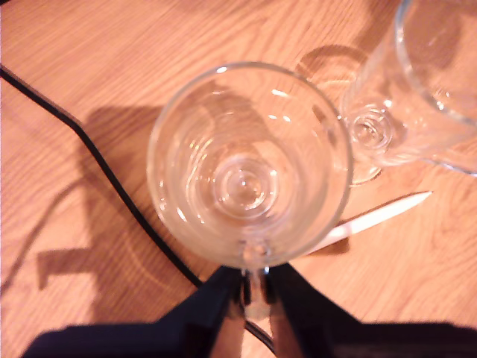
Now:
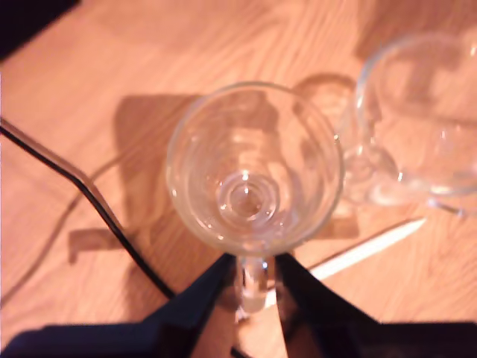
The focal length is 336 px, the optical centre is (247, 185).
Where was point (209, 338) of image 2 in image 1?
on the gripper
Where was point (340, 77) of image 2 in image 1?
[351, 51]
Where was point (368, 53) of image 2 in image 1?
[378, 30]
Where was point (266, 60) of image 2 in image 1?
[278, 28]
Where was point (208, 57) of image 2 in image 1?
[219, 20]
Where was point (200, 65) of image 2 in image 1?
[211, 26]
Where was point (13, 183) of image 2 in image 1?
[4, 129]
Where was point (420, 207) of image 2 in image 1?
[425, 181]
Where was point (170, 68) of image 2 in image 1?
[180, 26]
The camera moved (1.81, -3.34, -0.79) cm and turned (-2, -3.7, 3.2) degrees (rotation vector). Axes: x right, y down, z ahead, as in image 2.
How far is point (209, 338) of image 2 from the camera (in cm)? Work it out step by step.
Match in image 1: it moves with the camera, so can't triangulate
Estimated depth ≈ 8.6 cm
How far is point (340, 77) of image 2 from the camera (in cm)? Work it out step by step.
Match in image 1: (351, 51)
Lens distortion: small
Corrected for the turn = (351, 51) rotated by (2, 3.7, -3.2) degrees = (369, 28)
Disparity in y = 28 − 77 = -49 px
Pixels from centre = 28 − 185 = -157 px
Depth = (focal length × move down − pixels from centre × move ahead) ÷ disparity = (336 × (-3.34) − (-157) × (-0.79)) ÷ (-49) = (-1122.24 − 124.03) ÷ (-49) = -1246.27 ÷ (-49) = 25.4 cm
